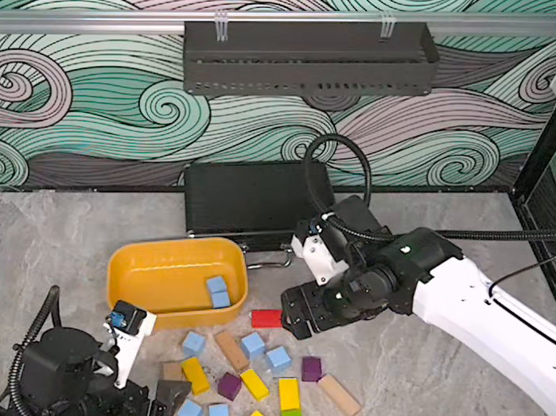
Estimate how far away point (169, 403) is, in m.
0.658
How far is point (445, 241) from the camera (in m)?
0.589
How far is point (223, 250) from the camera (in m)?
1.050
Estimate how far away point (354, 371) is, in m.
0.964
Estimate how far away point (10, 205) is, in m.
1.216
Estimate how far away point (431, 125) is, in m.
1.161
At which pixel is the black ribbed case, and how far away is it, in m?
(251, 176), 1.209 m
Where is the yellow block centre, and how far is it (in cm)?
(259, 390), 93.8 cm
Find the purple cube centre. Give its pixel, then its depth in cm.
(228, 384), 93.0 cm
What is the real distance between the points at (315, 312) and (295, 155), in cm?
56.3
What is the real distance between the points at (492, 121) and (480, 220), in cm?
20.0
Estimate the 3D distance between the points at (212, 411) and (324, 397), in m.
0.185
